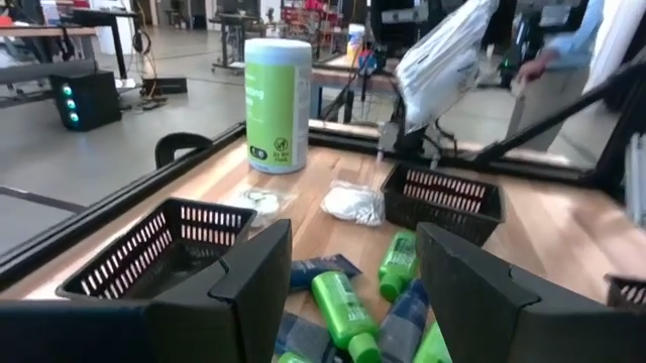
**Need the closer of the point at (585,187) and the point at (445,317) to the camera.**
The point at (445,317)

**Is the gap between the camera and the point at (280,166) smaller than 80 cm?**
Yes

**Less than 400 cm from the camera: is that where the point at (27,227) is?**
Yes

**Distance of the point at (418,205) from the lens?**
42.9 cm

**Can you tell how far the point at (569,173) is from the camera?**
63.3 cm

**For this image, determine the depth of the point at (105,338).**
3.4 cm

